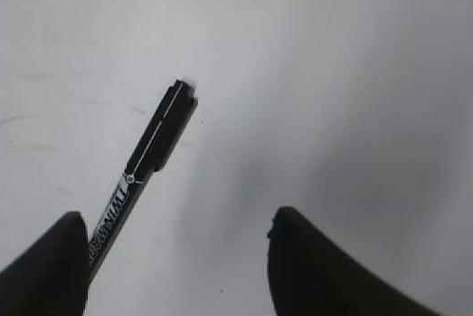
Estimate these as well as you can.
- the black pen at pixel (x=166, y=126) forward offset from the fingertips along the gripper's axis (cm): 6.3
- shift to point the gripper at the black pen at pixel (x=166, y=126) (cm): left 0.4 and up 1.1
